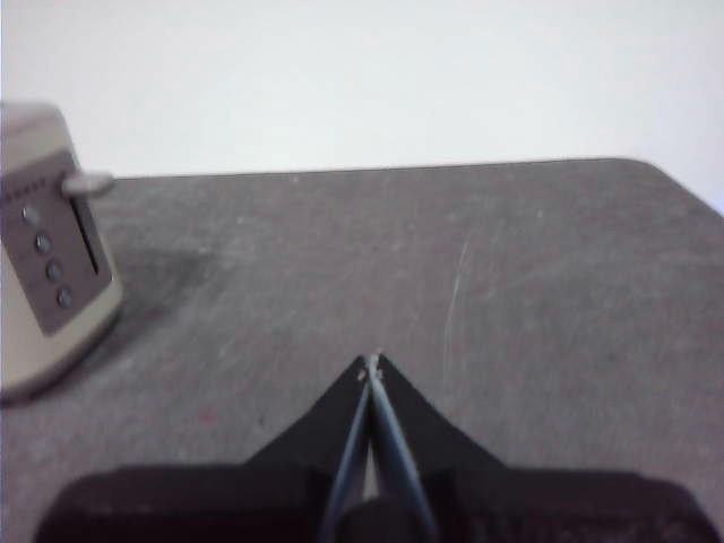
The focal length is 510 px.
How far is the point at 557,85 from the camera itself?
0.709m

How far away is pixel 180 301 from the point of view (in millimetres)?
464

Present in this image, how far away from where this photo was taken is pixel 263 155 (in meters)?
0.789

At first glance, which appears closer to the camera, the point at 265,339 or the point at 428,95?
the point at 265,339

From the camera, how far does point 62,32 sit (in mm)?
722

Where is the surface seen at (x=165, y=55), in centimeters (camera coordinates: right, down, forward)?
(-29.2, -30.5, 73.0)

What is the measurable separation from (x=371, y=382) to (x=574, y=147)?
727 millimetres

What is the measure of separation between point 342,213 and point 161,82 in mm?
358

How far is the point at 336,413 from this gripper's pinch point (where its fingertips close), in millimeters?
28

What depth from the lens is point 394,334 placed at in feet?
1.302

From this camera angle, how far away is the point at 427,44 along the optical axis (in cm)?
70.1

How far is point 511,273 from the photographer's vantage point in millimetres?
470

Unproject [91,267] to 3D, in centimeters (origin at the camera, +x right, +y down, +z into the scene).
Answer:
(-20.8, -0.2, 38.2)

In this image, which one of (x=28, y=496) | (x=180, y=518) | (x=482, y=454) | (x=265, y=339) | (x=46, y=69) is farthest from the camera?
(x=46, y=69)

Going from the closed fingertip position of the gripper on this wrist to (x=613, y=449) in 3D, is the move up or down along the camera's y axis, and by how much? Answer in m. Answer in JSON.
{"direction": "down", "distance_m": 0.071}

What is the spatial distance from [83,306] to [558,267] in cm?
39.6

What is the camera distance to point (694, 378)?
0.332 meters

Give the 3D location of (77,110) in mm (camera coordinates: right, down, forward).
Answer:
(-444, -242, 775)

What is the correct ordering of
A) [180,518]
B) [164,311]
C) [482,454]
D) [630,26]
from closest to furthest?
1. [180,518]
2. [482,454]
3. [164,311]
4. [630,26]

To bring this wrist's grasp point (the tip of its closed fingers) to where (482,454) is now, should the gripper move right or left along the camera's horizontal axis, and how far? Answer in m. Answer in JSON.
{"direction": "right", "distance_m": 0.017}

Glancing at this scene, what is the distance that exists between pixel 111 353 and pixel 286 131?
468 mm

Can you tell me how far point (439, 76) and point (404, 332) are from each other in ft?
1.501

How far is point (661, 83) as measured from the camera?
2.278ft

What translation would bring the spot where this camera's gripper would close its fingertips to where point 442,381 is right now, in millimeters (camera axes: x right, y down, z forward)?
(48, 46, 223)

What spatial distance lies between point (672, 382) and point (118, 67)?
786 millimetres

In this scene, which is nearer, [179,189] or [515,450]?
[515,450]

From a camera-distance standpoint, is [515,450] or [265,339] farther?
[265,339]
